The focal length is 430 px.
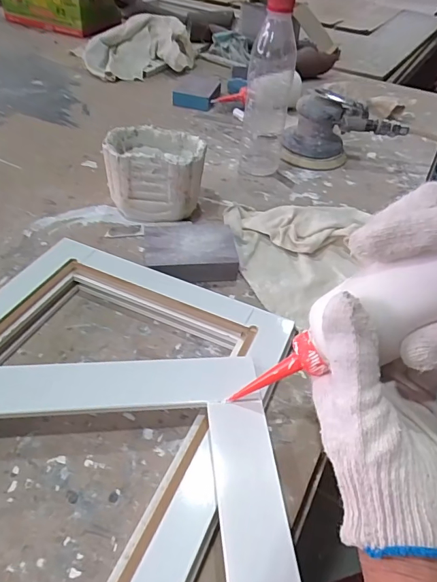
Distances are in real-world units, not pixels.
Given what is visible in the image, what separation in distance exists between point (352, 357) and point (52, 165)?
0.542 metres

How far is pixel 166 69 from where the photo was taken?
3.027 feet

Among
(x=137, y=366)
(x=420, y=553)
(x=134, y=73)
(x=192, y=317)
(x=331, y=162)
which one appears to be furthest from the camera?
(x=134, y=73)

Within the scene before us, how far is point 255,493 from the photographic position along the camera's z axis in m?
0.268

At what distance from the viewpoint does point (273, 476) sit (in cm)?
27.5

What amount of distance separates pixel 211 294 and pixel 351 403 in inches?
8.18

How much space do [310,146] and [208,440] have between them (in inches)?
19.96

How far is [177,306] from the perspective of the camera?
1.302 feet

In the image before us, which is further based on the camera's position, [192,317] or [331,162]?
[331,162]

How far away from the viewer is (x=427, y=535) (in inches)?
8.12

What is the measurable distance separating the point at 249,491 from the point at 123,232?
13.24 inches

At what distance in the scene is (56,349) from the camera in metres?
0.378

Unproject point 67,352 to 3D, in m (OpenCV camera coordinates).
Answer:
(-0.133, 0.054, 0.377)

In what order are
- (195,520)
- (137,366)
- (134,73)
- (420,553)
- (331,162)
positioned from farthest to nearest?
(134,73) → (331,162) → (137,366) → (195,520) → (420,553)

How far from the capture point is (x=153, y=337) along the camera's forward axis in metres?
0.396

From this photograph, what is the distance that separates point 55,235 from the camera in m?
0.494

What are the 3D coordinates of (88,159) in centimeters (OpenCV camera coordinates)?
(-19.3, -19.5, 63.2)

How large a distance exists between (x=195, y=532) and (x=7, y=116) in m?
0.723

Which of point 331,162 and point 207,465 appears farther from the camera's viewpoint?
point 331,162

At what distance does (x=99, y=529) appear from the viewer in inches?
10.89

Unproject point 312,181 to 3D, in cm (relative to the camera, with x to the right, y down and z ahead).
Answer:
(13.8, -16.1, 62.8)

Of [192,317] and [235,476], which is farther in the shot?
[192,317]

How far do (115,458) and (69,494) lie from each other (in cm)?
3.7
